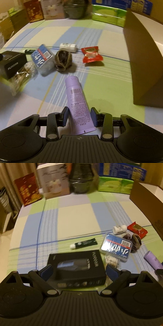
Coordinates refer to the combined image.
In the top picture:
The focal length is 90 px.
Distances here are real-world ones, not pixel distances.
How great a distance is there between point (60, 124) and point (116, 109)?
4.97 inches

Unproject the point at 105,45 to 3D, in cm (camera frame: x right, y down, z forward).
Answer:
(7.9, -12.1, 29.2)

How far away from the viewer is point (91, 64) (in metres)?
0.246

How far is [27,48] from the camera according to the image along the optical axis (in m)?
0.313

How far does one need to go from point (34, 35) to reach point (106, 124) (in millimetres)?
454

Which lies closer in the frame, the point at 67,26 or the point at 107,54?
the point at 107,54

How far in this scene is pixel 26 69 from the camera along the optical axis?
0.216 m

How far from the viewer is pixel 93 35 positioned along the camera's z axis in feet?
1.080

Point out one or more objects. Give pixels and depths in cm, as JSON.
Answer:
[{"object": "red packet", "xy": [91, 54], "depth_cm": 23.3}, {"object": "checked tablecloth", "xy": [98, 78], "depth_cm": 22.1}]

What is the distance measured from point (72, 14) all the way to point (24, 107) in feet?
1.571

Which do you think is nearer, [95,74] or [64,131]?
[64,131]

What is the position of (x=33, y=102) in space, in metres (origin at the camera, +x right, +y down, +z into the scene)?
(-0.107, 0.045, 0.188)

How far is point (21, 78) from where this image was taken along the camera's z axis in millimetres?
208

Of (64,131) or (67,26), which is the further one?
(67,26)

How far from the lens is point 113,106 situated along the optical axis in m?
0.180

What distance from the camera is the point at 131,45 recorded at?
0.785 feet

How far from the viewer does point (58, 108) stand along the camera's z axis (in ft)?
0.593

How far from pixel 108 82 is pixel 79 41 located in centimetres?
18.4
